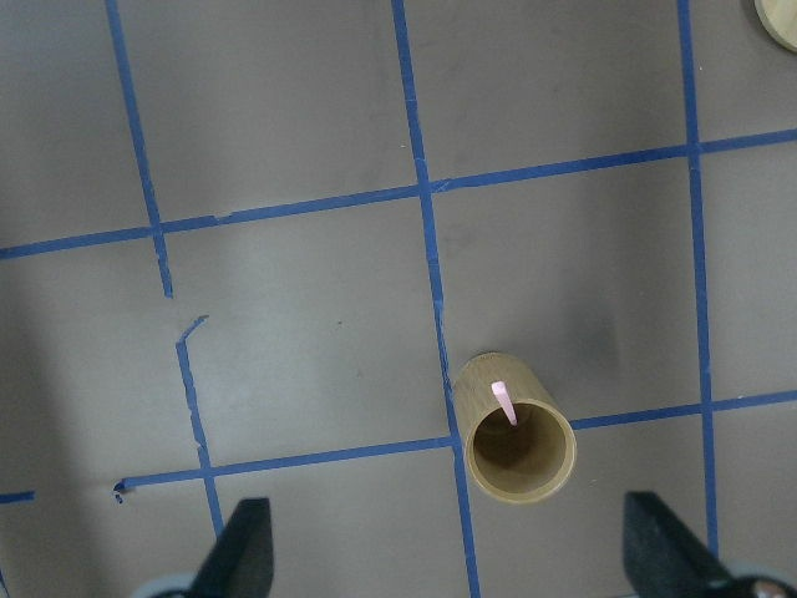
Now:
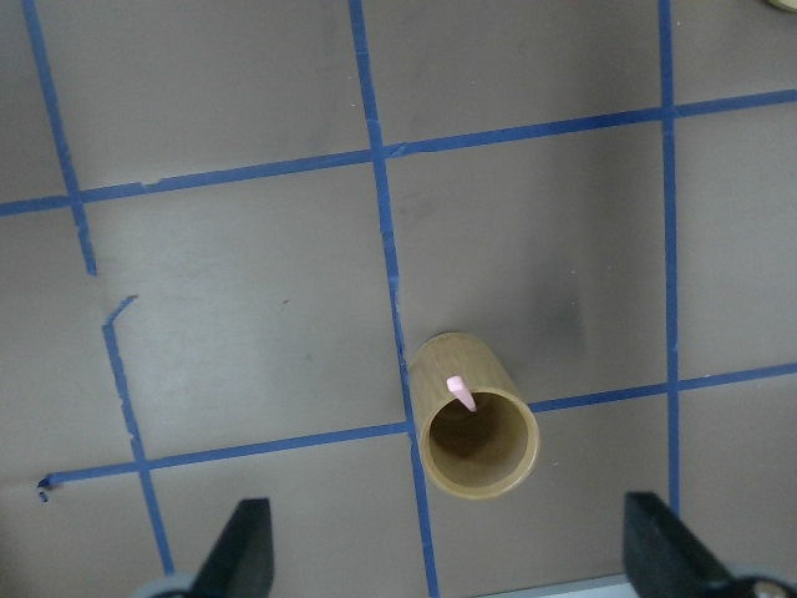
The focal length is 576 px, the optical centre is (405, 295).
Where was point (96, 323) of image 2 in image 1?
[171, 340]
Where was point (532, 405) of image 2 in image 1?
[570, 421]
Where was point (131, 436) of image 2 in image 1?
[198, 445]
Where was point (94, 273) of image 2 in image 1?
[170, 295]
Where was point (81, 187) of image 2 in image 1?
[162, 219]
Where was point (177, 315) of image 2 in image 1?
[242, 334]
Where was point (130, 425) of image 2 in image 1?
[197, 434]
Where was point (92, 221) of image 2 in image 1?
[171, 249]
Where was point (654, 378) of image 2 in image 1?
[688, 398]
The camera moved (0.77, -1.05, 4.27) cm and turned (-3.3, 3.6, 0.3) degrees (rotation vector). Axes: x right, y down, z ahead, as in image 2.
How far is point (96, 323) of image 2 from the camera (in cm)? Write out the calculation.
Match in image 1: (171, 340)
Lens distortion: small
Without the rotation = (171, 340) rotated by (3.3, -3.6, -0.3) degrees = (129, 309)
Disparity in x = 129 - 96 = 33 px
Pixels from centre = 129 - 405 = -276 px
Depth = (focal length * move right - pixels from centre * move ahead) / disparity = (576 * 0.77 - (-276) * 4.27) / 33 = (443.52 - (-1178.52)) / 33 = 1622.04 / 33 = 49.2 cm
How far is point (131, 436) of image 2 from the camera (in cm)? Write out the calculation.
Match in image 1: (198, 445)
Lens distortion: small
Without the rotation = (198, 445) rotated by (3.3, -3.6, -0.3) degrees = (160, 414)
Disparity in x = 160 - 131 = 29 px
Pixels from centre = 160 - 405 = -245 px
Depth = (focal length * move right - pixels from centre * move ahead) / disparity = (576 * 0.77 - (-245) * 4.27) / 29 = (443.52 - (-1046.15)) / 29 = 1489.67 / 29 = 51.4 cm
